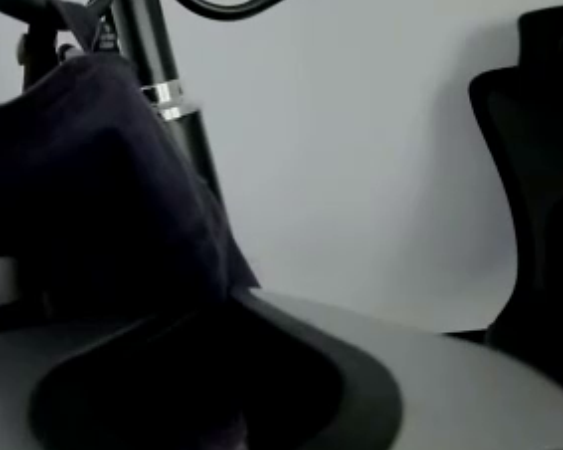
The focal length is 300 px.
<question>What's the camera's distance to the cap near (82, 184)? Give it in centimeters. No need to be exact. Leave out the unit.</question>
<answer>9</answer>
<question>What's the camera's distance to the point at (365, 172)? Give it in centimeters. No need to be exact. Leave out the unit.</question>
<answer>80</answer>
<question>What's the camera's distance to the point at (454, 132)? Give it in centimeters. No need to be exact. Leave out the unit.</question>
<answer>70</answer>
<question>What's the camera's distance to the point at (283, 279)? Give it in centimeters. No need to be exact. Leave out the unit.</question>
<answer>105</answer>
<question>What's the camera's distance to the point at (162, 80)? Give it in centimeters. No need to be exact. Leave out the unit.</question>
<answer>15</answer>
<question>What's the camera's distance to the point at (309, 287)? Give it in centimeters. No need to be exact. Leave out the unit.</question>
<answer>104</answer>
